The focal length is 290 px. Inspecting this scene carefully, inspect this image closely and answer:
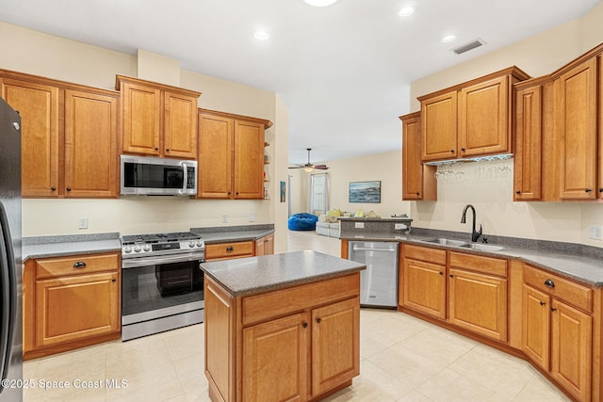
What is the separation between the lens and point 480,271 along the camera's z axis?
273 cm

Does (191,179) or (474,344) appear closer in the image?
(474,344)

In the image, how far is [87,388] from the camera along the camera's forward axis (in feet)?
6.95

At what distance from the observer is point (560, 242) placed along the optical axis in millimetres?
2695

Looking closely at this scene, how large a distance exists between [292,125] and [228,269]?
512 cm

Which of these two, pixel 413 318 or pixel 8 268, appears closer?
pixel 8 268

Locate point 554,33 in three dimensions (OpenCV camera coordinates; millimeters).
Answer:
(2428, -1609, 2760)

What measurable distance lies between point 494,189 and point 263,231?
298 cm

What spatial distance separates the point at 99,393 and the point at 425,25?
4074mm

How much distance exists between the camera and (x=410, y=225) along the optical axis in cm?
405

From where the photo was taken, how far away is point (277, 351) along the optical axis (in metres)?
1.64

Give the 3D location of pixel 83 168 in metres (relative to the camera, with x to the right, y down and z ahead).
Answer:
(-2.18, -0.33, 2.87)

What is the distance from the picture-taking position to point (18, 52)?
2.78 metres

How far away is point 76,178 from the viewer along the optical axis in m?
2.83

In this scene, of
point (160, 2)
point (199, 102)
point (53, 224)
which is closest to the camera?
point (160, 2)

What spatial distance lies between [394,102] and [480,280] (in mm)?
3281

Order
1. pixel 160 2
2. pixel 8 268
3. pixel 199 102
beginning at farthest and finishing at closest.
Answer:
pixel 199 102 > pixel 160 2 > pixel 8 268

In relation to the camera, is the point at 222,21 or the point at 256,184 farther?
the point at 256,184

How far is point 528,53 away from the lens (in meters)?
2.95

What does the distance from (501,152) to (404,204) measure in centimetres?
672

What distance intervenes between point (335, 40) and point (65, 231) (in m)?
3.43

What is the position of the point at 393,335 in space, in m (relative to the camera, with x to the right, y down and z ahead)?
(0.94, 1.37, 2.93)

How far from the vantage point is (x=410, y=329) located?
3.09 meters
